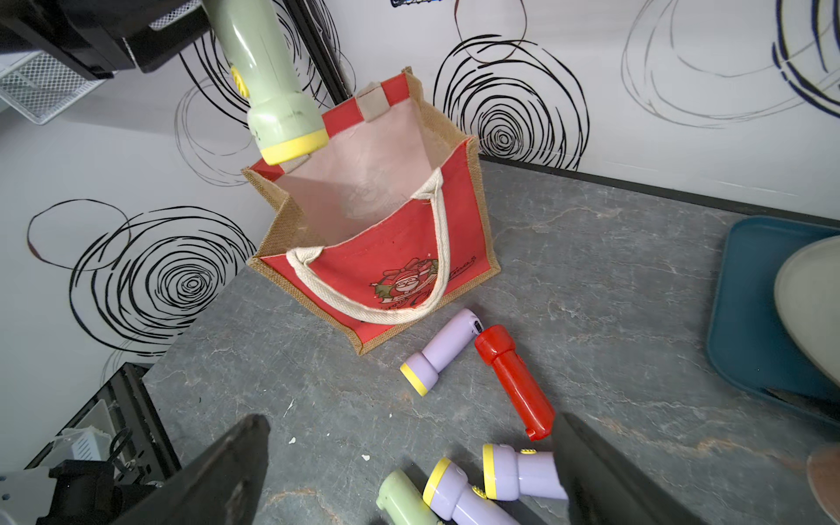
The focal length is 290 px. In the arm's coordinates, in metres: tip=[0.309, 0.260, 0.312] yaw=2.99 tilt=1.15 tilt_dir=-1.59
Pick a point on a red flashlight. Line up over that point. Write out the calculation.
Red flashlight: at (494, 343)
Going straight down, the gripper lands at: (484, 483)
Gap right in the picture ≈ 0.032 m
Gap up in the picture ≈ 0.130 m
Picture right, in the arm's axes = (cos(yaw), sin(yaw)) = (cos(2.99), sin(2.99)) = (-0.989, 0.151)
Picture up, in the arm's axes = (-sin(yaw), cos(yaw)) = (-0.151, -0.989)
Move = gap right · picture right + gap up · picture up = 0.032 · (-0.989, 0.151) + 0.130 · (-0.151, -0.989) = (-0.051, -0.124) m
Target = tip + move = (0.309, 0.260) + (-0.051, -0.124) = (0.258, 0.136) m
Length of the move = √((-0.051)² + (-0.124)²) = 0.134 m
Lined up before moving (within 0.02 m)? 0.134 ≥ 0.02, so no
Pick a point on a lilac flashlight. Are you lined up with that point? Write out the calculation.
Lilac flashlight: at (421, 369)
Going straight down, the gripper lands at: (484, 483)
Gap right in the picture ≈ -0.062 m
Gap up in the picture ≈ 0.110 m
Picture right, in the arm's axes = (cos(yaw), sin(yaw)) = (cos(2.99), sin(2.99)) = (-0.989, 0.151)
Picture up, in the arm's axes = (-sin(yaw), cos(yaw)) = (-0.151, -0.989)
Move = gap right · picture right + gap up · picture up = -0.062 · (-0.989, 0.151) + 0.110 · (-0.151, -0.989) = (0.045, -0.118) m
Target = tip + move = (0.309, 0.260) + (0.045, -0.118) = (0.354, 0.142) m
Length of the move = √(0.045² + (-0.118)²) = 0.126 m
Lined up (within 0.02 m)? 0.126 ≥ 0.02, so no
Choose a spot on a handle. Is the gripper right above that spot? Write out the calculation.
Handle: at (302, 256)
Going straight down, the gripper lands at: (484, 483)
Gap right in the picture ≈ -0.120 m
Gap up in the picture ≈ 0.143 m
Picture right, in the arm's axes = (cos(yaw), sin(yaw)) = (cos(2.99), sin(2.99)) = (-0.989, 0.151)
Picture up, in the arm's axes = (-sin(yaw), cos(yaw)) = (-0.151, -0.989)
Move = gap right · picture right + gap up · picture up = -0.120 · (-0.989, 0.151) + 0.143 · (-0.151, -0.989) = (0.097, -0.160) m
Target = tip + move = (0.309, 0.260) + (0.097, -0.160) = (0.406, 0.100) m
Length of the move = √(0.097² + (-0.160)²) = 0.187 m
Lined up (within 0.02 m)? 0.187 ≥ 0.02, so no
